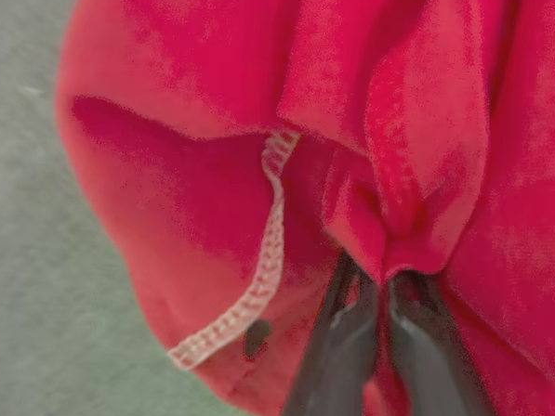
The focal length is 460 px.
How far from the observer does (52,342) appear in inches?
5.56

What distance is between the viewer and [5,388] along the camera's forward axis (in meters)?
0.15

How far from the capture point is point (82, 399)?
0.14 metres

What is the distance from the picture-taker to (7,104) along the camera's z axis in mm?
131

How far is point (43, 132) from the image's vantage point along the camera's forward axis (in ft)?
0.42

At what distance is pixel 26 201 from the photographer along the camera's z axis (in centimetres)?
13.5

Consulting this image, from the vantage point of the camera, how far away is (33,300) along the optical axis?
0.14 meters

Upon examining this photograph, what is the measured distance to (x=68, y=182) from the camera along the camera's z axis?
0.427 ft
